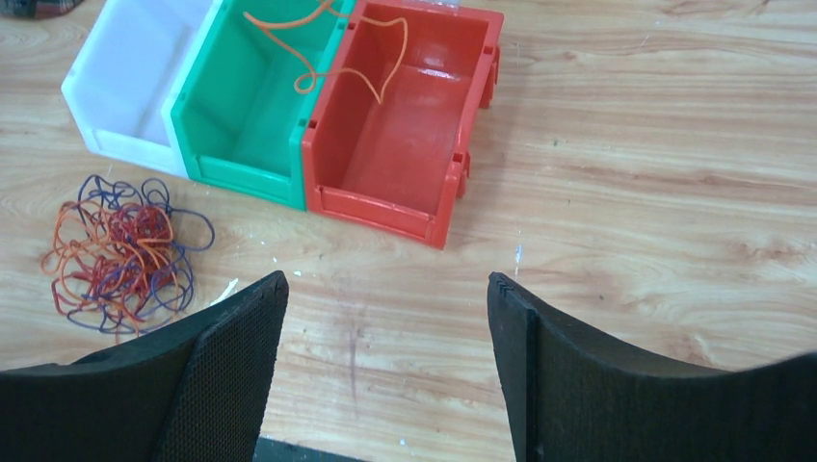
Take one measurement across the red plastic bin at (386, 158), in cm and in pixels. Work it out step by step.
Physical size ≈ 11.8 cm
Edge pixels: (323, 88), (470, 131)
Size in the image = sqrt((470 - 323)^2 + (131 - 88)^2) = 153 px
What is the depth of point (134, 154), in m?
0.386
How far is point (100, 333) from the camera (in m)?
0.387
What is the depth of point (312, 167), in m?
0.319
